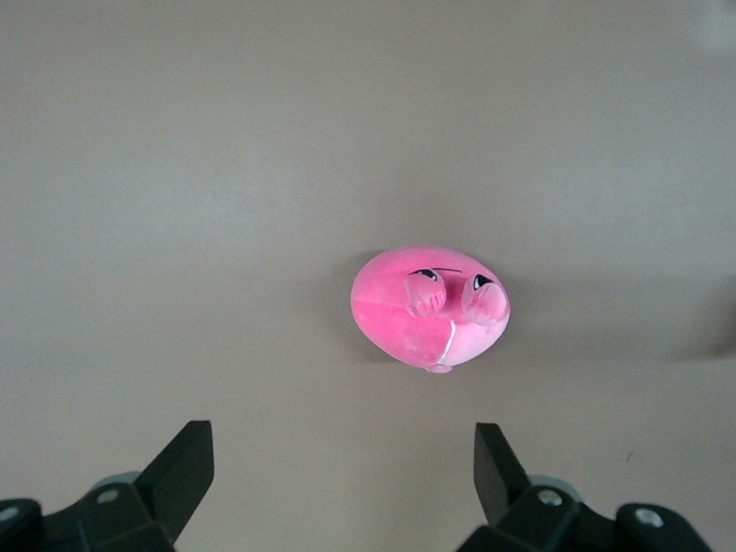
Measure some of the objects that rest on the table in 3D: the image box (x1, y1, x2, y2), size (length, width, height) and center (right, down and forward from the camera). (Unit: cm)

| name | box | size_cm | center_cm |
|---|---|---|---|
| pink plush toy | [351, 246, 511, 373] | [15.0, 14.8, 18.1] | [6.4, 3.4, 53.0] |

